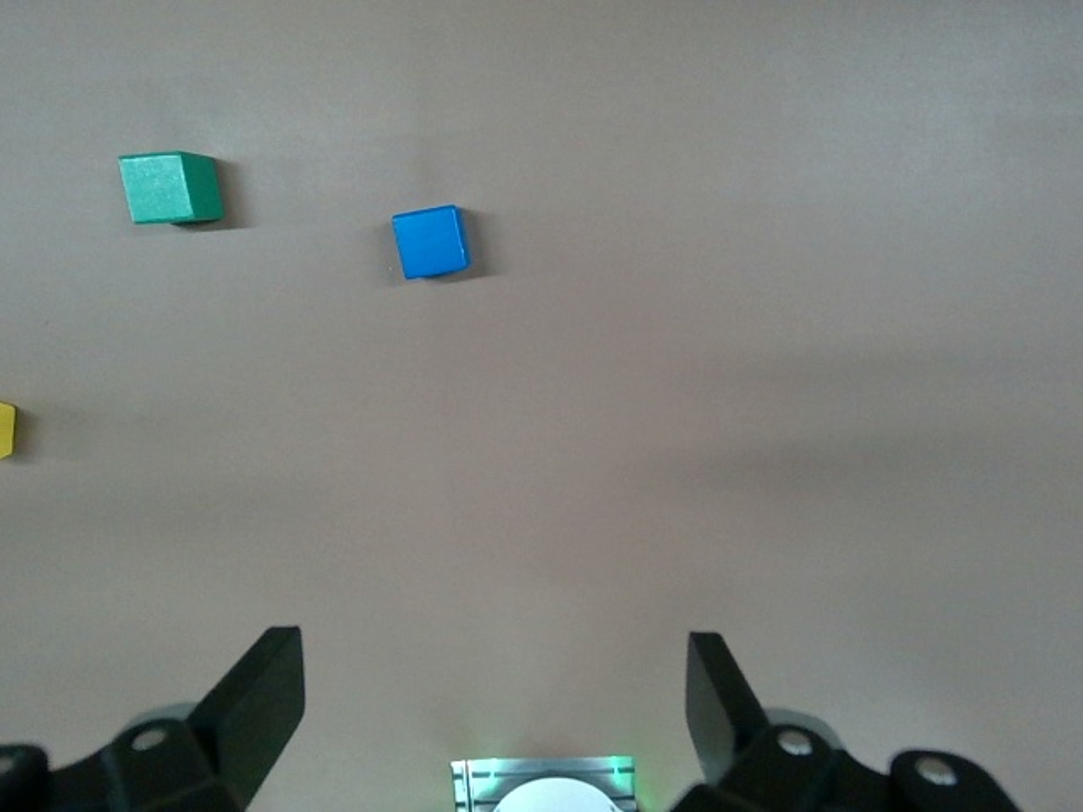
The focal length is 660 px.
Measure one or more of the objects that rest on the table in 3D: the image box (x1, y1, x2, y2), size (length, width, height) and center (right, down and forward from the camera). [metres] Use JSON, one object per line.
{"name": "green cube", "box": [118, 152, 223, 223], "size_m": [0.058, 0.051, 0.050], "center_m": [-0.283, -0.170, 0.513]}

